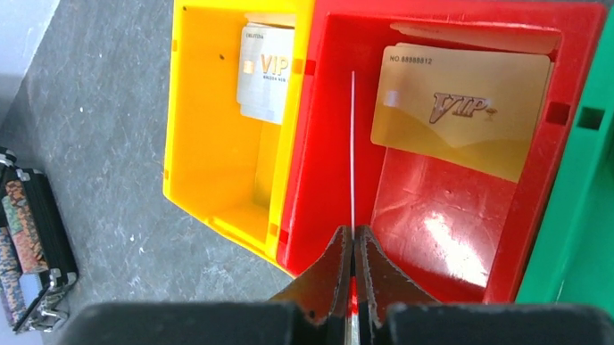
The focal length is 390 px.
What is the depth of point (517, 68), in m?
0.171
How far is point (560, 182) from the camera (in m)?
0.129
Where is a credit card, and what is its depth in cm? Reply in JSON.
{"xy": [266, 40], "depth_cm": 26.0}
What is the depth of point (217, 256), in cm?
38.2
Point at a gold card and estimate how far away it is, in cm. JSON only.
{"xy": [460, 97], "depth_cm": 18.7}
